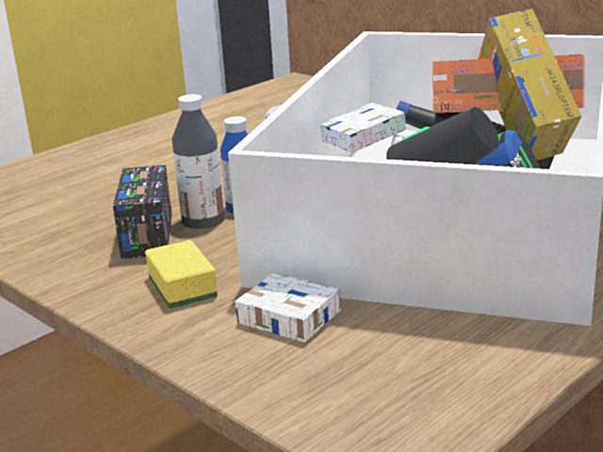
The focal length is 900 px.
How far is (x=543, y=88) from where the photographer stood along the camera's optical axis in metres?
1.16

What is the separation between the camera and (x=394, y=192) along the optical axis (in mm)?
962

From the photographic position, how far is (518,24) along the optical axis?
47.37 inches

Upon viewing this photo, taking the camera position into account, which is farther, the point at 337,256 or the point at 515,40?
the point at 515,40

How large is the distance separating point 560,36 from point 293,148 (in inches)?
20.28

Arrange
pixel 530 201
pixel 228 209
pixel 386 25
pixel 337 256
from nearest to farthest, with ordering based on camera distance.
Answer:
pixel 530 201 → pixel 337 256 → pixel 228 209 → pixel 386 25

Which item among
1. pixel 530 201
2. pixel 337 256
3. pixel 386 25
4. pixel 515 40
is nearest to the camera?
pixel 530 201

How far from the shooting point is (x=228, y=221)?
125.3cm

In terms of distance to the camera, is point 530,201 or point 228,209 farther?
point 228,209

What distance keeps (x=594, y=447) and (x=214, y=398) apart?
3.594 ft

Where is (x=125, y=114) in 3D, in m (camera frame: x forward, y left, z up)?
(2.673, 0.522, 0.332)

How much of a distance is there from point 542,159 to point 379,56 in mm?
392

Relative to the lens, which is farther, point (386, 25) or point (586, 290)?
point (386, 25)

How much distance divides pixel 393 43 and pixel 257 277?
0.61 meters

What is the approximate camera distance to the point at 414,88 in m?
1.52

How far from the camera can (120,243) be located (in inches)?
45.39

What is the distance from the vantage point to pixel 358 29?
178.7 centimetres

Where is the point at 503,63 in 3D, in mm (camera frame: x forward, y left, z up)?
(1196, -269, 216)

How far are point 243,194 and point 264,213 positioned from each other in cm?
3.2

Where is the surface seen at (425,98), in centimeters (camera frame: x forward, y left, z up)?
(152.4, -21.0, 21.6)

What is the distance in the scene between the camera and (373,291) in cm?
102.1

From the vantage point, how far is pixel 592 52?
1408 mm

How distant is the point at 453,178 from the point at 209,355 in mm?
315
